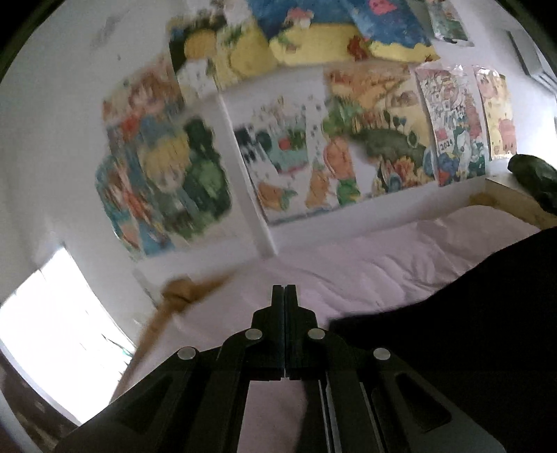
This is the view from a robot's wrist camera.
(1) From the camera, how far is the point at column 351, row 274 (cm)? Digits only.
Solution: 42.3
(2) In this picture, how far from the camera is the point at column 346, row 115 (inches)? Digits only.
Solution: 17.9
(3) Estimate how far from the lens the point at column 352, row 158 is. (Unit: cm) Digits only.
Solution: 50.6
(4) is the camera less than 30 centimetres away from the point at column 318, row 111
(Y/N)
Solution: N.
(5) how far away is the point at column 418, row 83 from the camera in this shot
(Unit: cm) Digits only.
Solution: 39.0
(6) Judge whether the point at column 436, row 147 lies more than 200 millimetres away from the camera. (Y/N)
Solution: Y.
